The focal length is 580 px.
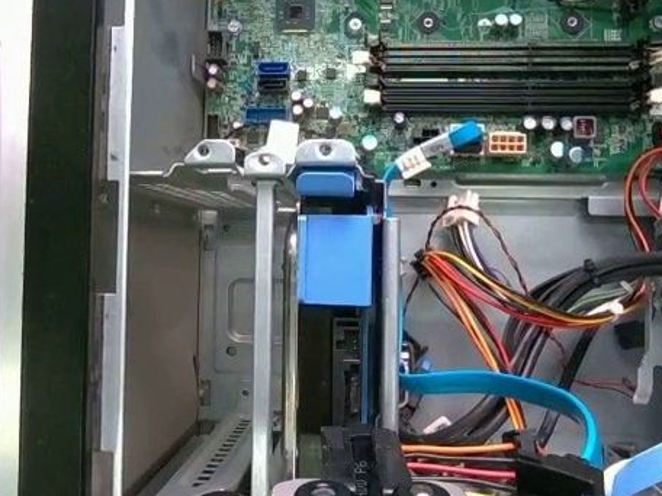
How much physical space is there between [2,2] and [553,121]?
33.0cm

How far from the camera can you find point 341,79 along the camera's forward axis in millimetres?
310

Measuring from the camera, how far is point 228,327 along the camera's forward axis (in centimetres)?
32.7

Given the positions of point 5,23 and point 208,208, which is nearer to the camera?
point 208,208

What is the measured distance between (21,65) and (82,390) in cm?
26.6

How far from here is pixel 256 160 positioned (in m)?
0.168

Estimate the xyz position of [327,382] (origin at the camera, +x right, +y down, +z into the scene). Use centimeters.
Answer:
(-0.1, 4.0, 17.2)

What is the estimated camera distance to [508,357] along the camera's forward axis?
26.1cm

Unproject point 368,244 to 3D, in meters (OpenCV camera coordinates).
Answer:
(0.011, -0.001, 0.168)

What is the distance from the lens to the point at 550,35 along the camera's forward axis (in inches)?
11.91

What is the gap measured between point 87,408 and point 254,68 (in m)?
0.213

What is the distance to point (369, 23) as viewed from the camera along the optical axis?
1.015 feet

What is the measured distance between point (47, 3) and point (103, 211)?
60 mm

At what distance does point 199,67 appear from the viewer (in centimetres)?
30.4

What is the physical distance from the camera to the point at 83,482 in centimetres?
15.6

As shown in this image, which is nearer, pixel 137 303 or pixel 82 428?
pixel 82 428

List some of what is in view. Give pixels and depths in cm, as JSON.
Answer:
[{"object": "disk", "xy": [337, 260], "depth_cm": 16.8}]

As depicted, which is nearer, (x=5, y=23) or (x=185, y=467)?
(x=185, y=467)
